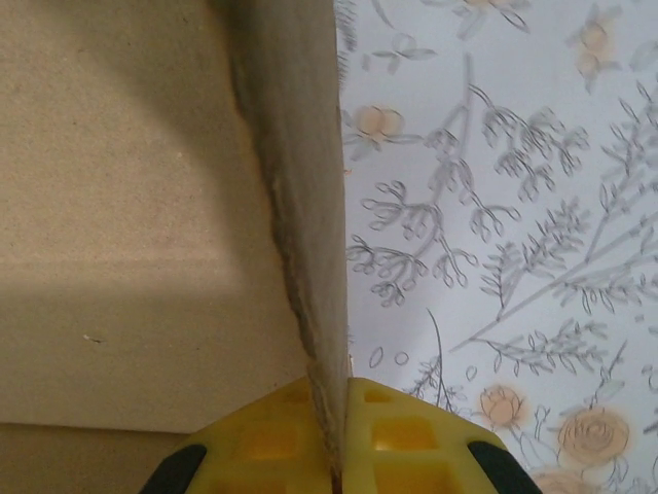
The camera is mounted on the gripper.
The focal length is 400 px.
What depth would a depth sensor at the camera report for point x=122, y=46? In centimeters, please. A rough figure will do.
approx. 13 cm

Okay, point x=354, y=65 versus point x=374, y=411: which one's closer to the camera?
point x=374, y=411

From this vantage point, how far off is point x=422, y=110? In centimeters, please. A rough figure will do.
approx. 15 cm

